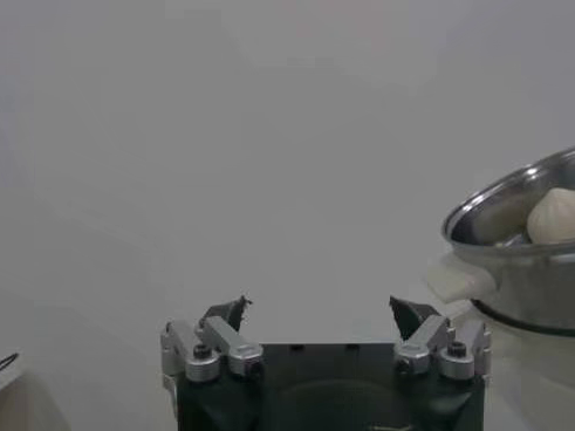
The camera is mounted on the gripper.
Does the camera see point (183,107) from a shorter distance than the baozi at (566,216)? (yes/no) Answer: no
